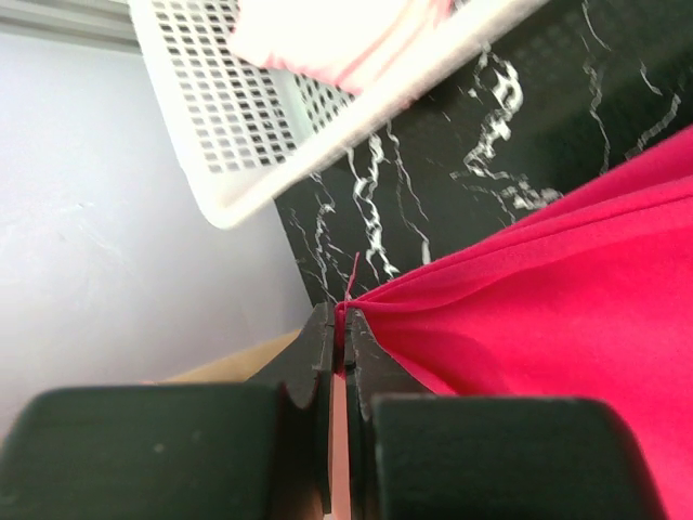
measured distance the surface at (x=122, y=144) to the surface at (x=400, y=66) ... 31.2 cm.
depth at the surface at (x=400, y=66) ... 17.6 cm.
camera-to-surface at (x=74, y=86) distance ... 37.2 cm.
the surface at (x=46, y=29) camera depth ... 36.3 cm.
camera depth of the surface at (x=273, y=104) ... 36.5 cm.
